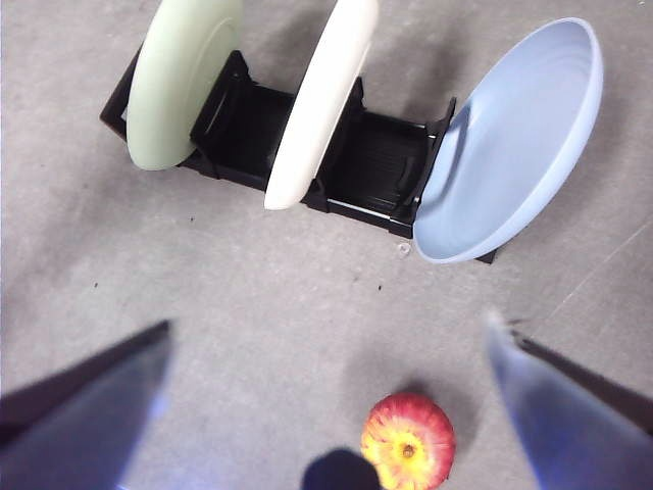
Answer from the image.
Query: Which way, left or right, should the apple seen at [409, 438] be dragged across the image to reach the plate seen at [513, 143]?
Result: right
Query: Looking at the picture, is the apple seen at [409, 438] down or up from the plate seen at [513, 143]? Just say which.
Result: down
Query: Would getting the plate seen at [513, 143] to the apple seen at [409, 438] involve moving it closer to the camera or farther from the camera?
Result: closer
